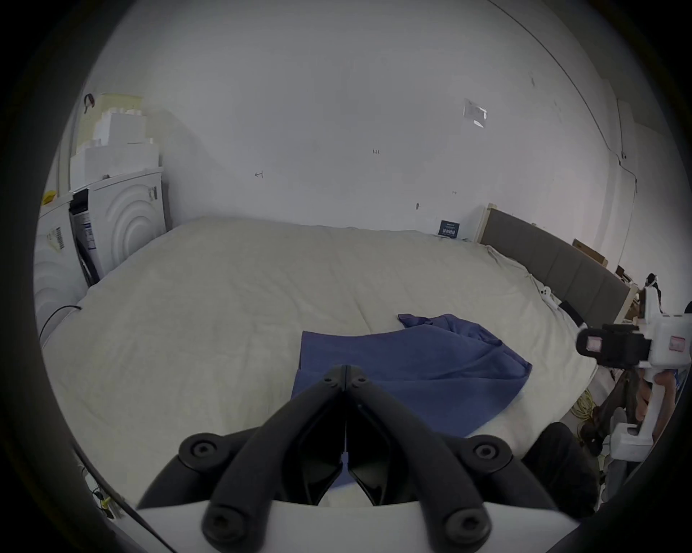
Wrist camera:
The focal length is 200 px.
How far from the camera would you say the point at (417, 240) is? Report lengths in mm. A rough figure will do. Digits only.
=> 1102
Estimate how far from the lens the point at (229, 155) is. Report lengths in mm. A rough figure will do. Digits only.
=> 897
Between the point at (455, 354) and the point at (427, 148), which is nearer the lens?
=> point at (455, 354)
